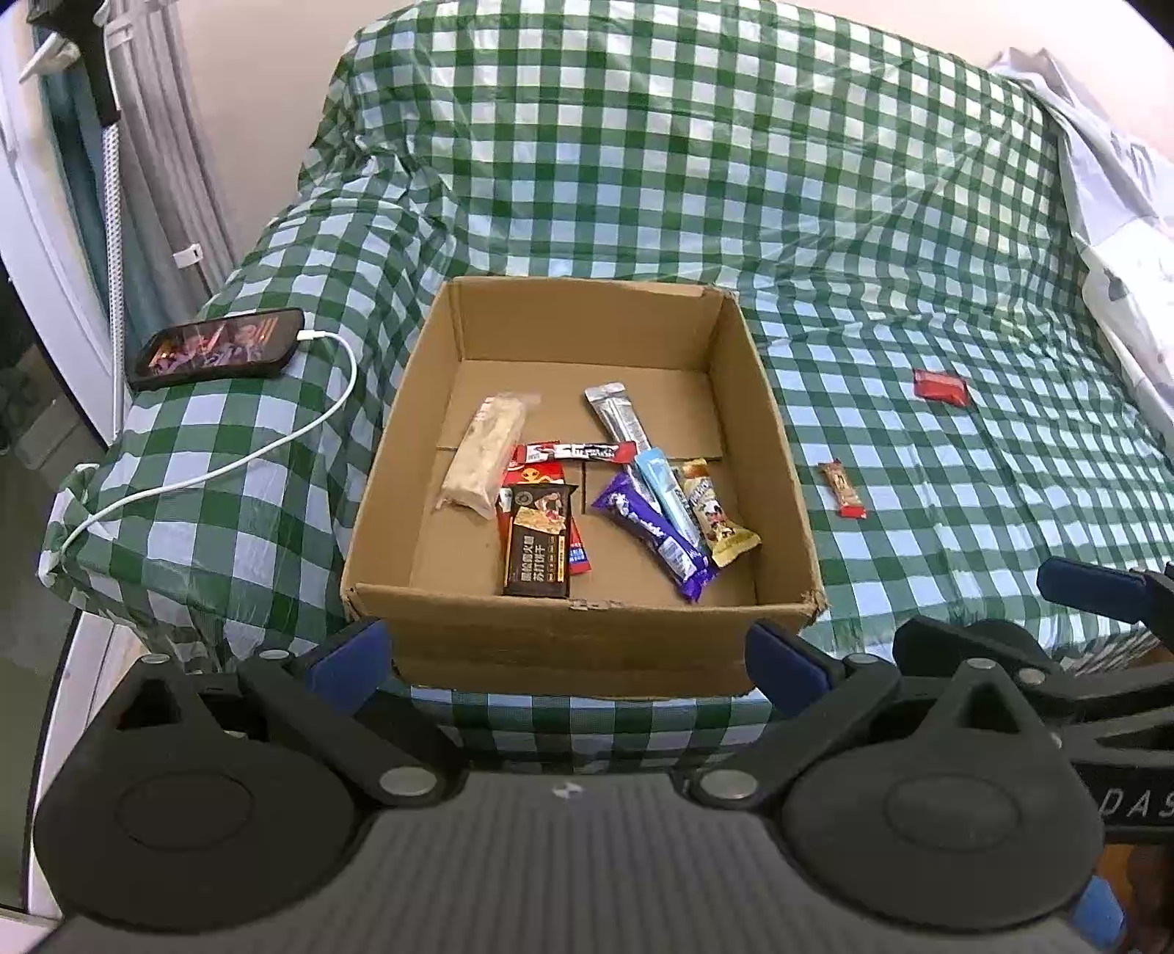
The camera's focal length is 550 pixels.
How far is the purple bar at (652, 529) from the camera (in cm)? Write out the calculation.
True span ≈ 11.2 cm
Edge pixels: (607, 485), (707, 583)
Apparent span = sqrt((707 - 607)^2 + (583 - 485)^2) = 140 px
Depth = focal length * true span / apparent span = 550 * 11.2 / 140 = 44.0 cm
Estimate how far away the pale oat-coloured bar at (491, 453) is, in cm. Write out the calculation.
True span ≈ 4.6 cm
Edge pixels: (460, 442), (510, 461)
Apparent span = sqrt((510 - 460)^2 + (461 - 442)^2) = 53 px
Depth = focal length * true span / apparent span = 550 * 4.6 / 53 = 47.7 cm
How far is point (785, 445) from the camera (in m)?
0.363
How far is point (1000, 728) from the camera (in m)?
0.065
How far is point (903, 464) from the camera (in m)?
0.518
